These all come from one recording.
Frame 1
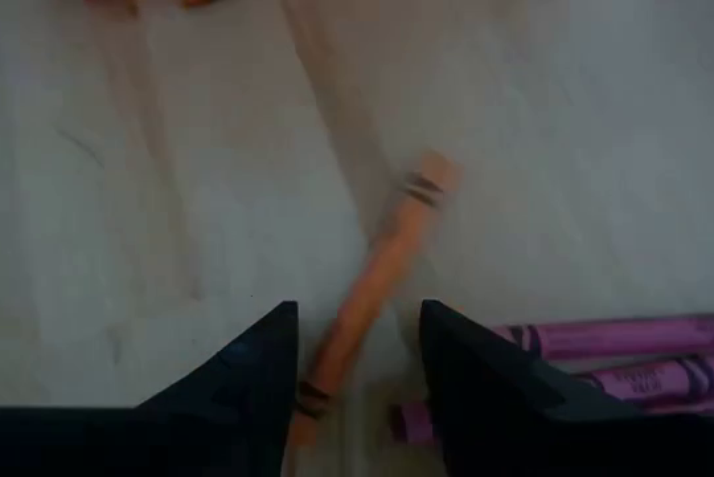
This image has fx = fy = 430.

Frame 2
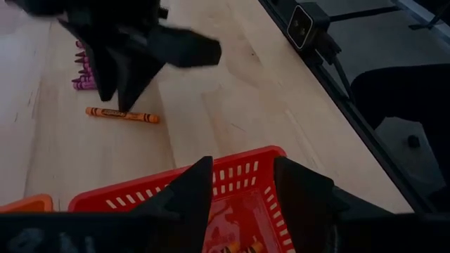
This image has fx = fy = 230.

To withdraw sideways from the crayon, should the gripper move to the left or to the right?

Right

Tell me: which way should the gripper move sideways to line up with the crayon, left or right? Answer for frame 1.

Right

